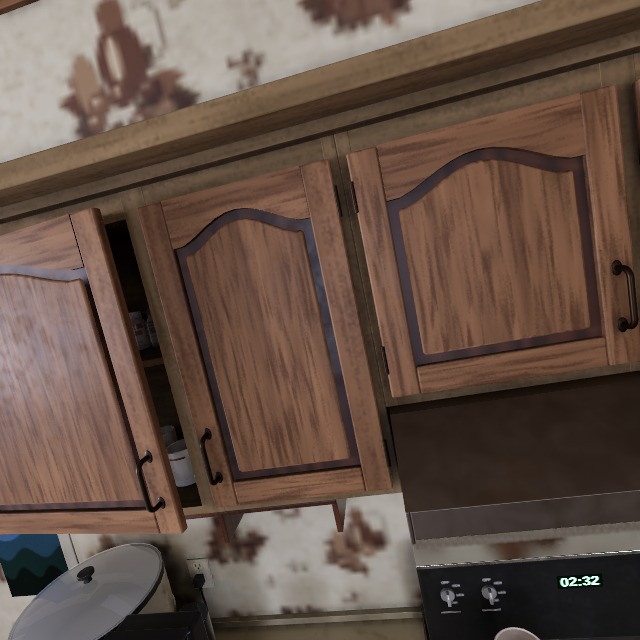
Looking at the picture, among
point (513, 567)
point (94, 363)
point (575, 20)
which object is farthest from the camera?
point (513, 567)

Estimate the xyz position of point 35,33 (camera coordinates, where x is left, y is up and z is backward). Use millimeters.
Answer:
(447, 451, -589)

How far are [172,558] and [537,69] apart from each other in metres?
1.480

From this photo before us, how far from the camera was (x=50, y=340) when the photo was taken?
678mm

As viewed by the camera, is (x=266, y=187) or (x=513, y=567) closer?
(x=266, y=187)

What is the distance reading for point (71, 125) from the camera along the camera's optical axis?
604mm

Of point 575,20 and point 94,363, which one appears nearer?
point 575,20

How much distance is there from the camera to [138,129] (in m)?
0.565

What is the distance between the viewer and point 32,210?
69.2 centimetres

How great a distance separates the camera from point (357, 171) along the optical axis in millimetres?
603

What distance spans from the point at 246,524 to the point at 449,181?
1055 millimetres

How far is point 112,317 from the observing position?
0.631 metres

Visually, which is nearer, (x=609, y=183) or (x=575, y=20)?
(x=575, y=20)

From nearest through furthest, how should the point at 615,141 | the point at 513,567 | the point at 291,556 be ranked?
the point at 615,141 < the point at 513,567 < the point at 291,556

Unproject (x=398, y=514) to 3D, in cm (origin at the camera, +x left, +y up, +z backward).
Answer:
(-21.7, -53.6, -103.2)

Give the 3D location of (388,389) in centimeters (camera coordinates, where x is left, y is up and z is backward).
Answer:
(-12.3, -12.5, -67.3)

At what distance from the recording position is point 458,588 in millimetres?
939

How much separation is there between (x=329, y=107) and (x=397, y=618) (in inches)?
50.65

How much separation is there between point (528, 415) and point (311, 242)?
1.460 ft

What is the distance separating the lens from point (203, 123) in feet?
1.807

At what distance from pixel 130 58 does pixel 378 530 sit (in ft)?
3.900

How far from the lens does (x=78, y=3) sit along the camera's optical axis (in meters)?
0.573

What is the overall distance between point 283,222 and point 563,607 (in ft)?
3.667
